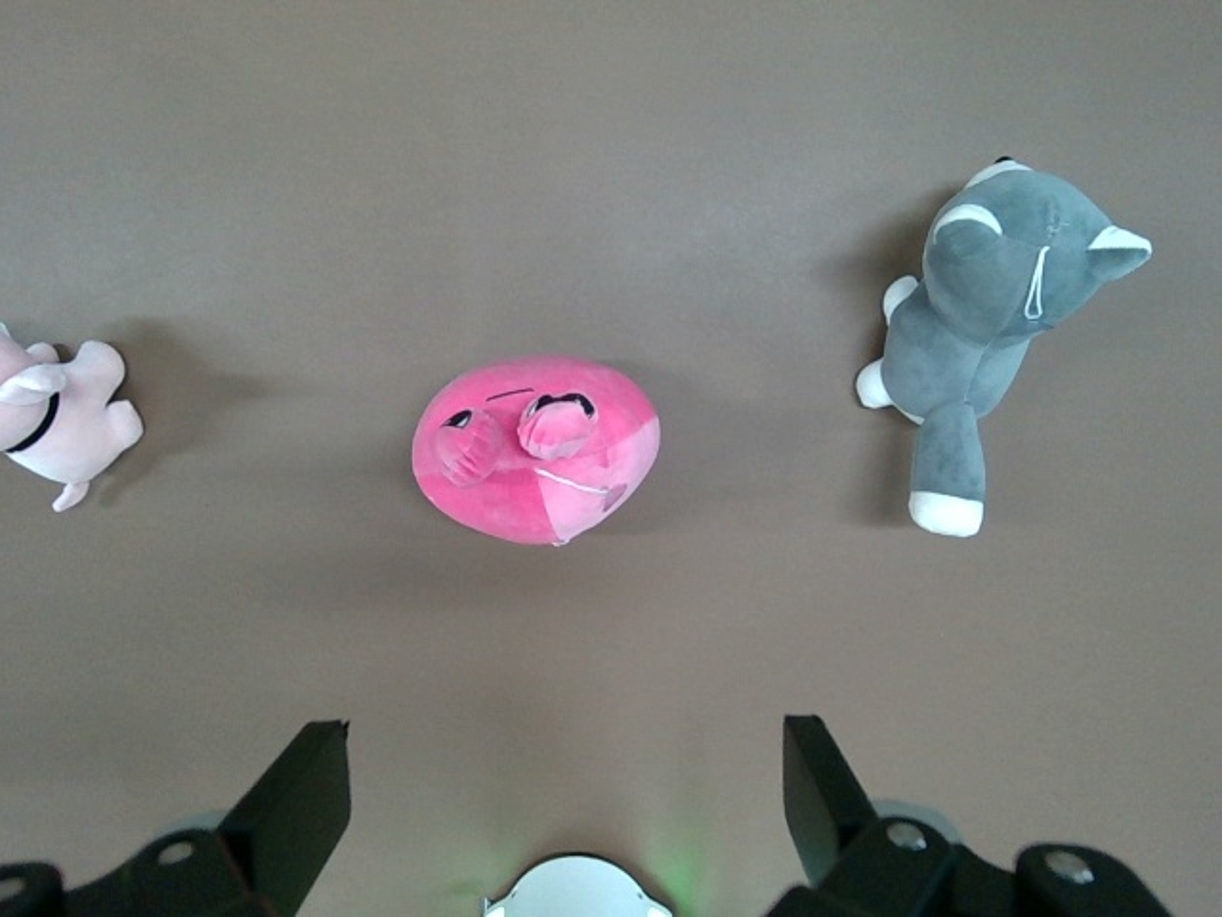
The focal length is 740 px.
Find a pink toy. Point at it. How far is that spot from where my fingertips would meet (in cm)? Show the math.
Where the fingertips would meet: pixel (566, 730), depth: about 16.4 cm
Pink toy: pixel (535, 446), depth: about 46.3 cm
Forward = object depth - fingertip depth = 46.3 - 16.4 = 29.9 cm
Right of the fingertips: about -3.9 cm
Down from the fingertips: about -6.9 cm
Straight-line distance = sqrt(forward^2 + right^2 + down^2) = sqrt(29.9^2 + (-3.9)^2 + (-6.9)^2) = 30.9 cm
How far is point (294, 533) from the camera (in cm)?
67.8
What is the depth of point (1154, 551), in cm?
65.9
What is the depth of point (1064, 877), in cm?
9.3
